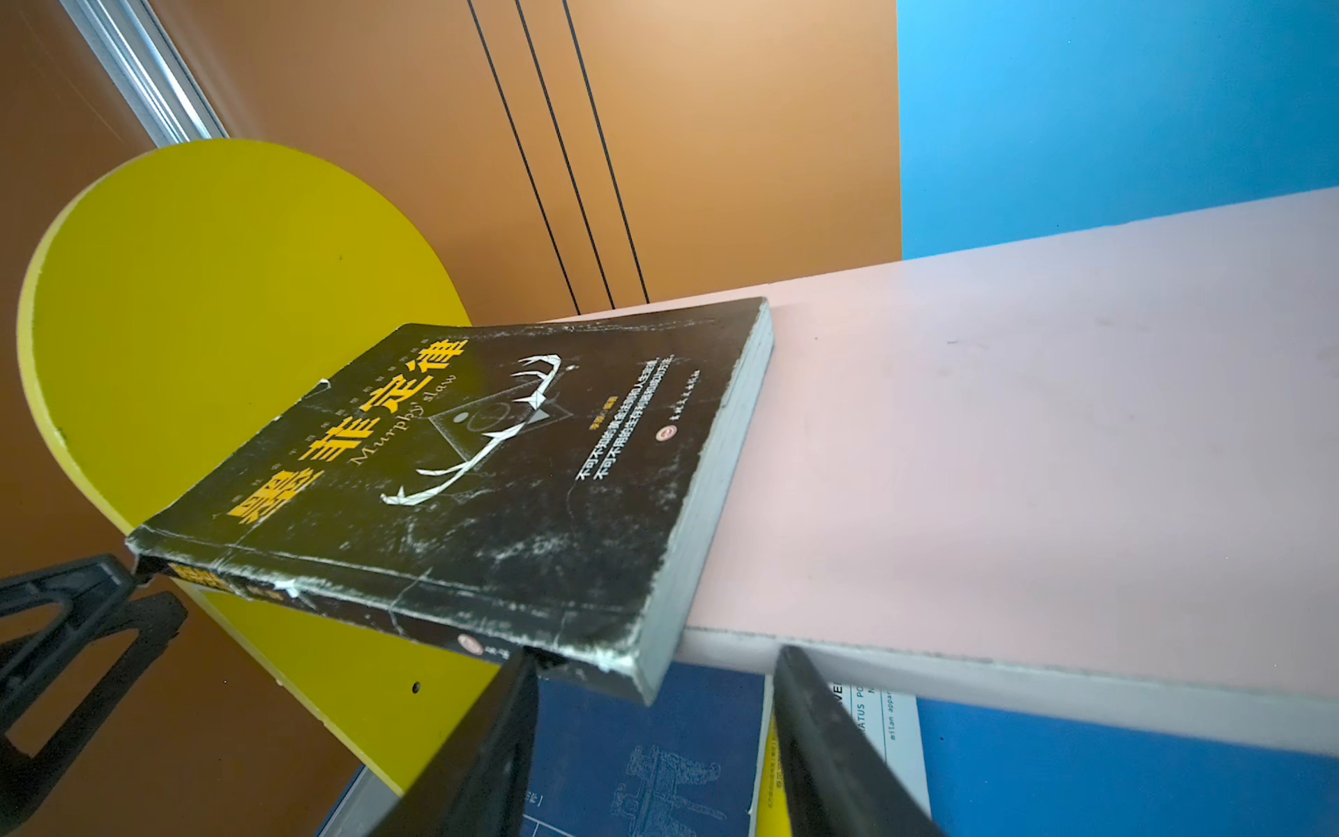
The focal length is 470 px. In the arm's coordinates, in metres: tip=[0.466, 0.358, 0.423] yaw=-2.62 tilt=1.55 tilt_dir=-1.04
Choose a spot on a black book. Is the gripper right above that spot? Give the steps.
Black book: at (476, 501)
Going straight down, the gripper lands at: (648, 673)
Offset right in the image ~ -0.042 m
Offset up in the image ~ 0.041 m
Image right, in the arm's axes = (cos(yaw), sin(yaw)) = (cos(-2.62), sin(-2.62)) = (-0.867, -0.498)
Image up, in the arm's axes = (-sin(yaw), cos(yaw)) = (0.498, -0.867)
Move = offset right * image right + offset up * image up = -0.042 * (-0.867, -0.498) + 0.041 * (0.498, -0.867) = (0.057, -0.015) m
Goal = tip + move = (0.466, 0.358) + (0.057, -0.015) = (0.523, 0.343) m
Distance to move = sqrt(0.057**2 + (-0.015)**2) = 0.059 m
Lined up (within 0.02 m)? 0.059 >= 0.02, so no
